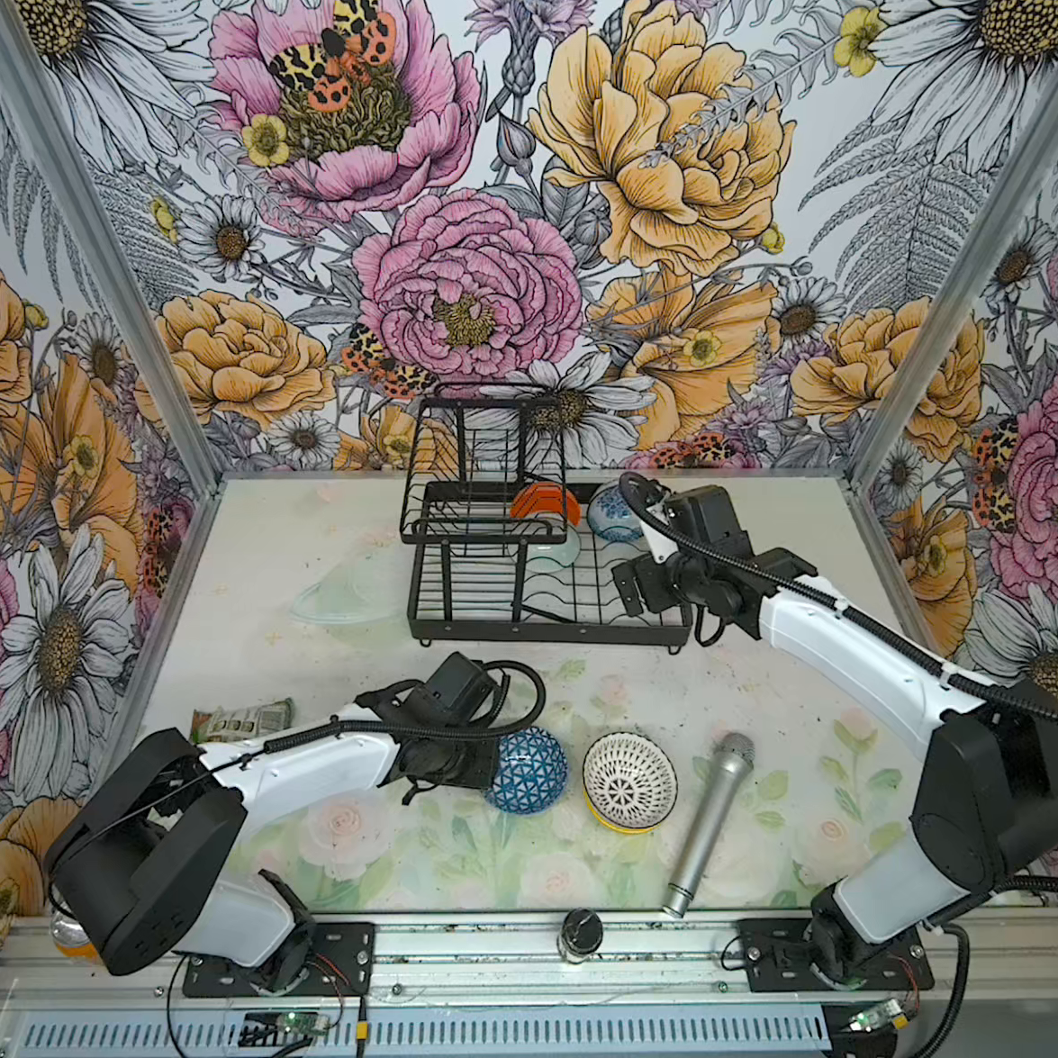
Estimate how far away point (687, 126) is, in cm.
84.7
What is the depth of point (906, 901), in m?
0.576
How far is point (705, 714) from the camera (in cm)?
94.5
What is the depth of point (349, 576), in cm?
110.7
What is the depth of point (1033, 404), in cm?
88.0
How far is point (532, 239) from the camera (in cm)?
94.9
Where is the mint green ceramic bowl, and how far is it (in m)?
(547, 558), 1.087 m
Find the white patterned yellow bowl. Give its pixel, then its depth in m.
(630, 780), 0.851 m
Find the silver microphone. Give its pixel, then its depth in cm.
(735, 753), 86.5 cm
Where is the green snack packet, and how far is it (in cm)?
(221, 724), 89.8 cm
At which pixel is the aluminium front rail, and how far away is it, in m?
(547, 985), 0.746 m
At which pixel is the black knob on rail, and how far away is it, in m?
(582, 932), 0.685 m
